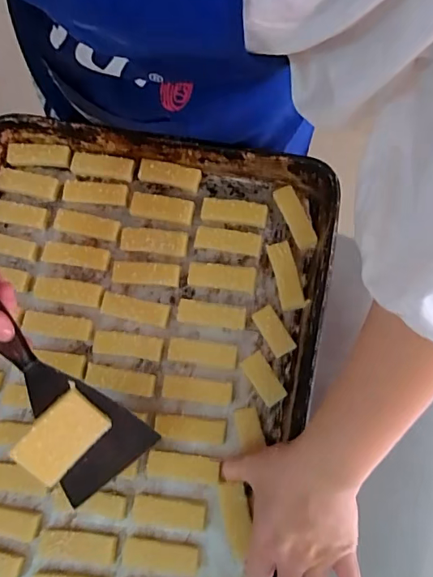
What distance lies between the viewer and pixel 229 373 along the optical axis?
476 mm

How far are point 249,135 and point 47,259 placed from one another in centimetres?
25.6

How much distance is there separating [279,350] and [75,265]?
0.241 metres

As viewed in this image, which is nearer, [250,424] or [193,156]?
[250,424]

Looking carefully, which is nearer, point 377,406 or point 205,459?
point 377,406

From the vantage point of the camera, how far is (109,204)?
20.91 inches

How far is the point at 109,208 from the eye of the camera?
53.6 centimetres

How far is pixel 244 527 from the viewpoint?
1.394ft

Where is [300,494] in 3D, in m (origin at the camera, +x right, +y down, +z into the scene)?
(0.066, 0.161, 0.359)

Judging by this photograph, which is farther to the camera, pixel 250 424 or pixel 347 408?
pixel 250 424

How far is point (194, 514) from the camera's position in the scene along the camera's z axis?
0.439 metres

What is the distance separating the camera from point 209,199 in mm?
516

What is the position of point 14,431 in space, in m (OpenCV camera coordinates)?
(-0.205, 0.145, 0.471)

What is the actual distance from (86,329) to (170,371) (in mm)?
102

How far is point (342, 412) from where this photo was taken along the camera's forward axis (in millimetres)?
340

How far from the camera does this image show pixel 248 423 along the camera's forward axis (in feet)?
1.508

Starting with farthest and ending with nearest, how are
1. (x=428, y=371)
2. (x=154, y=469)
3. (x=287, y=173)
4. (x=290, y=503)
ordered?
(x=287, y=173)
(x=154, y=469)
(x=290, y=503)
(x=428, y=371)

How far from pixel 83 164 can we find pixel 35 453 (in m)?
0.320

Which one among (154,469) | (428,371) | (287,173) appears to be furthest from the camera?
(287,173)

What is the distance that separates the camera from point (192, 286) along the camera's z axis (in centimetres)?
50.1

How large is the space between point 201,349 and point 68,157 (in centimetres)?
27.5

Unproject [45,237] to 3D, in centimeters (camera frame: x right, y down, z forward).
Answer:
(-19.3, -5.8, 52.7)

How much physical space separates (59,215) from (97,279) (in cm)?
8.4
